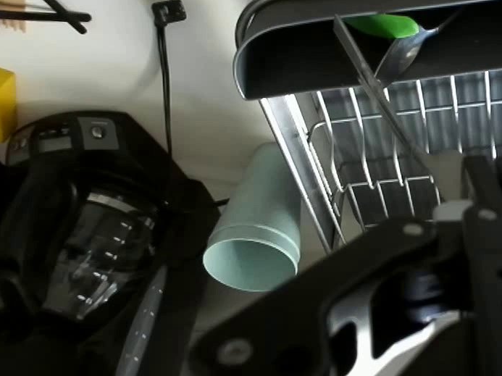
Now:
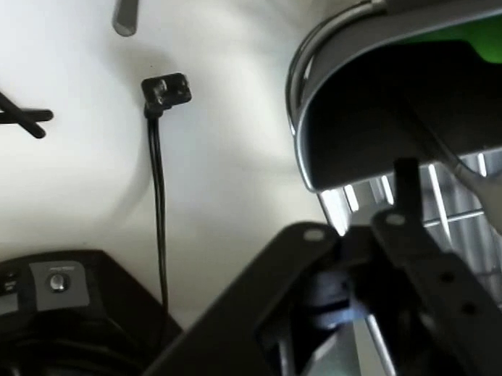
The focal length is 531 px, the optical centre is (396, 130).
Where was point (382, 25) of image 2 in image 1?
[286, 8]
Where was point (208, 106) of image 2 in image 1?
[199, 21]
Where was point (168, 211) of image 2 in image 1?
[172, 91]
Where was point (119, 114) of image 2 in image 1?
[137, 21]
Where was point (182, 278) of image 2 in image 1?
[181, 136]
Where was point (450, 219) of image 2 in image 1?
[364, 117]
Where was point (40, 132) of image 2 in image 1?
[83, 30]
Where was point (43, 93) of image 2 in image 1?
[85, 2]
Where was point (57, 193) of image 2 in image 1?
[95, 70]
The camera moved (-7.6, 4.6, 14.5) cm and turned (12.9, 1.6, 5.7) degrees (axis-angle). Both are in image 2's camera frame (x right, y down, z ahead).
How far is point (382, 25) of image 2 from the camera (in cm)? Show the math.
Match in image 1: (286, 8)
Lens distortion: small
Corrected for the turn = (286, 8) rotated by (-12.9, -1.6, -5.7) degrees = (268, 141)
Disparity in y = 141 - 25 = 116 px
Pixels from centre = 141 - 130 = 11 px
Depth = (focal length * move down - pixels from centre * move ahead) / disparity = (531 * 4.6 - 11 * 14.5) / 116 = (2442.6 - 159.5) / 116 = 2283.1 / 116 = 19.7 cm
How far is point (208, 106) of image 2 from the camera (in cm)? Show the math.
Match in image 1: (199, 21)
Lens distortion: small
Corrected for the turn = (199, 21) rotated by (-12.9, -1.6, -5.7) degrees = (181, 162)
Disparity in y = 162 - 106 = 56 px
Pixels from centre = 162 - 130 = 32 px
Depth = (focal length * move down - pixels from centre * move ahead) / disparity = (531 * 4.6 - 32 * 14.5) / 56 = (2442.6 - 464) / 56 = 1978.6 / 56 = 35.3 cm
